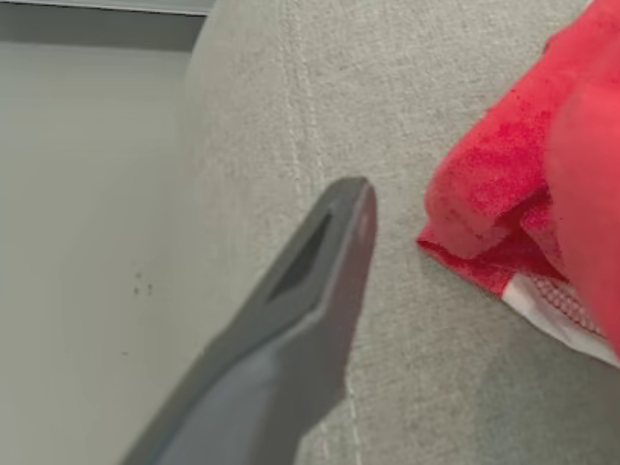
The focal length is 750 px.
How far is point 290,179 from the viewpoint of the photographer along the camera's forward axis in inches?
10.08

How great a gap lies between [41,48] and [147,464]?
2.353 feet

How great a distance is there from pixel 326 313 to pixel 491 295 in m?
0.126

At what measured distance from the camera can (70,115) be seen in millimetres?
684

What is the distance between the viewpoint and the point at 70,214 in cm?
62.5

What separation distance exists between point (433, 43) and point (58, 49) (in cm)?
54.1

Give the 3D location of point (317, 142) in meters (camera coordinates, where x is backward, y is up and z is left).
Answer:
(-0.257, 0.030, -0.003)

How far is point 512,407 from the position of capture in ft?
0.617

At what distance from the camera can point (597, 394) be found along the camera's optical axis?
0.184 m

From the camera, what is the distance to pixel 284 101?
0.907 feet

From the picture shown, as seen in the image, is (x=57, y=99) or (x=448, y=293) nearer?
(x=448, y=293)

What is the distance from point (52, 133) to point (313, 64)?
442 millimetres

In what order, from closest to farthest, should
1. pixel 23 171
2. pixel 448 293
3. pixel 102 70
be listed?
pixel 448 293 < pixel 23 171 < pixel 102 70

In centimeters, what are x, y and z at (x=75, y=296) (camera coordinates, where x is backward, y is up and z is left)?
(-58.4, -4.2, 15.8)

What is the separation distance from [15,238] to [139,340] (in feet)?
0.406

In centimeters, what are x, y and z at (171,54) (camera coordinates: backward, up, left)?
(-74.2, 16.9, 12.8)

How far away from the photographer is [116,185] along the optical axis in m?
0.647

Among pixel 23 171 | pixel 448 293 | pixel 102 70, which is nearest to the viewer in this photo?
pixel 448 293

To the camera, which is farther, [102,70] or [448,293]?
[102,70]

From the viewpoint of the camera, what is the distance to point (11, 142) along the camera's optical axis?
0.660 m

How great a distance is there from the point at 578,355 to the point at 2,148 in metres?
0.565

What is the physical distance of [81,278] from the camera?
594 millimetres
